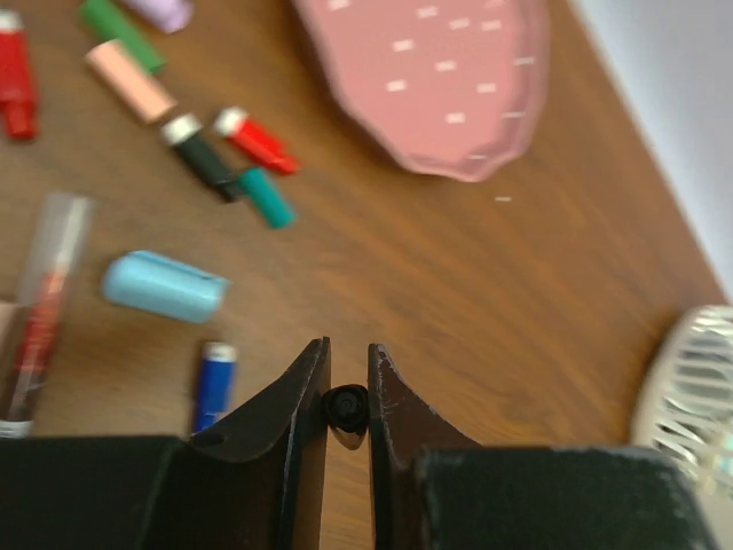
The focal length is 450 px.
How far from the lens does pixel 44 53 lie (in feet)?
0.540

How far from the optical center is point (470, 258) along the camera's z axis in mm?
311

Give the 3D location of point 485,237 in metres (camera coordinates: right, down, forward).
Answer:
(0.080, -0.029, 0.320)

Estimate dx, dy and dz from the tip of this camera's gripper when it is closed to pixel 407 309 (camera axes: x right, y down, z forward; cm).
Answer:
(2.9, -0.5, 12.8)

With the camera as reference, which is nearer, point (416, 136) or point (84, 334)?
point (84, 334)

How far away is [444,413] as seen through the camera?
298mm

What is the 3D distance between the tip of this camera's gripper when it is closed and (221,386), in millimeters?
78

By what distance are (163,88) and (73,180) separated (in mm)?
54

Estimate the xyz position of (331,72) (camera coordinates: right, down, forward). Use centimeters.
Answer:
(-2.0, -10.0, 21.5)

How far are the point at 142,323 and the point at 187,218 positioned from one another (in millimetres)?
49

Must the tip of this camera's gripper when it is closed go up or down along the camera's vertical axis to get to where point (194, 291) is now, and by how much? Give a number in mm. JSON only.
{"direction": "up", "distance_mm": 19}

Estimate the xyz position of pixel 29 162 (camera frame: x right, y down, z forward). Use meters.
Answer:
(-0.127, -0.043, 0.162)

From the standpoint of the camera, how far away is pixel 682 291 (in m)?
0.550

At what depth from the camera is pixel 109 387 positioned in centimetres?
18.0

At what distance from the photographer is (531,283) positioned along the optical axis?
356mm

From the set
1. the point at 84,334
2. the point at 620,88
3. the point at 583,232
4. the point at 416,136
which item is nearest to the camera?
the point at 84,334

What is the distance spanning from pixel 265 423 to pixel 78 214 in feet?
0.434

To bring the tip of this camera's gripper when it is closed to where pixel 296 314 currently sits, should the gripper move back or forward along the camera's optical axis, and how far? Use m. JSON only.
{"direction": "forward", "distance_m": 0.082}

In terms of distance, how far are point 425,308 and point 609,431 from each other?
0.289m

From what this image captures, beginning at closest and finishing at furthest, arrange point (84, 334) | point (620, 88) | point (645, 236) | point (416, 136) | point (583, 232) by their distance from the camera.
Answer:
point (84, 334) → point (416, 136) → point (583, 232) → point (620, 88) → point (645, 236)

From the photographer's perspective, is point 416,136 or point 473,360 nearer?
point 416,136

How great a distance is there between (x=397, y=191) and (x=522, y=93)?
0.129 meters

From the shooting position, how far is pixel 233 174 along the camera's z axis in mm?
199

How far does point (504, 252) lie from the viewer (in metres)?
0.333

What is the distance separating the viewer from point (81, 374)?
17.4 cm

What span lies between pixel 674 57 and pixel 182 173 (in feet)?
1.518
